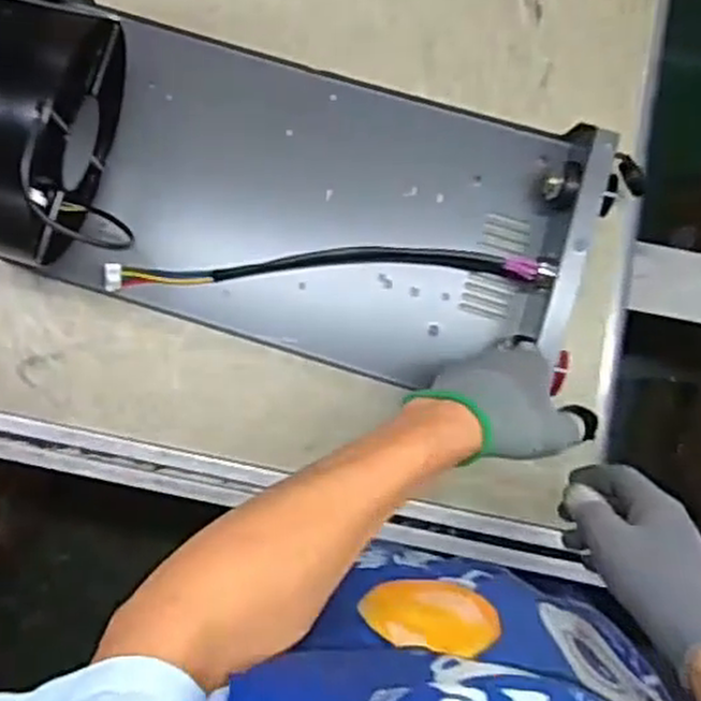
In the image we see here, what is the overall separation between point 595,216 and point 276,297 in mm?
281

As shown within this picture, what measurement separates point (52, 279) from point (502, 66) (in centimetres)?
47.0

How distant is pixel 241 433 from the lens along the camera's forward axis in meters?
0.76

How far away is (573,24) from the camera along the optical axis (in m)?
0.78

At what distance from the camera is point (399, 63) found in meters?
0.77

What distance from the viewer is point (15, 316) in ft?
2.35

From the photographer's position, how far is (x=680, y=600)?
54.4 cm

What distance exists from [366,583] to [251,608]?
0.535 ft

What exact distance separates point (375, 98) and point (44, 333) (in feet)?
1.25

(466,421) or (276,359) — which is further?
(276,359)

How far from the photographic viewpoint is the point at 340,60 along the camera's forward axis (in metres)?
0.76

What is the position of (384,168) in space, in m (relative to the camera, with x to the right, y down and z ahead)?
(0.029, -0.174, 0.763)

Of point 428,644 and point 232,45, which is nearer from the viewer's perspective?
point 428,644

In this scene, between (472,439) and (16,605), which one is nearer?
(472,439)

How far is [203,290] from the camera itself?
29.04 inches

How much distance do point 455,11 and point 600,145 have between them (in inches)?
7.62

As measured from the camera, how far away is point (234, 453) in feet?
2.48

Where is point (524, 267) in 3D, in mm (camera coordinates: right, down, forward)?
(147, -76, 744)

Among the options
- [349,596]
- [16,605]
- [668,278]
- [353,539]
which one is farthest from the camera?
[16,605]

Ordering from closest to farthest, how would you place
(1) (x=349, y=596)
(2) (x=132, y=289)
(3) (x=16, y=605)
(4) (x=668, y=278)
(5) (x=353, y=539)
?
(5) (x=353, y=539)
(1) (x=349, y=596)
(2) (x=132, y=289)
(4) (x=668, y=278)
(3) (x=16, y=605)

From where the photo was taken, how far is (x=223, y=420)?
0.75 metres

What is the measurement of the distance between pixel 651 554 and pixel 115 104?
52.6 cm

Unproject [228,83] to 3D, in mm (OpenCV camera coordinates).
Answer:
(-117, -255, 735)
